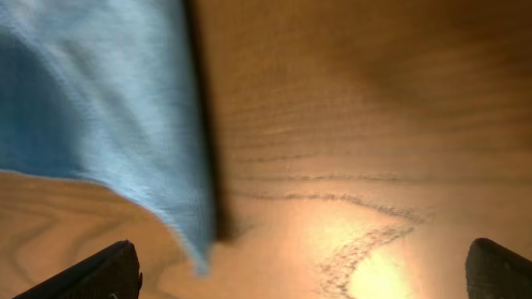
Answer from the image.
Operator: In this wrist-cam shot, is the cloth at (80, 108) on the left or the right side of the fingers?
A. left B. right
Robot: A
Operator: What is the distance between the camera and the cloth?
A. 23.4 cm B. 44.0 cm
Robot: A
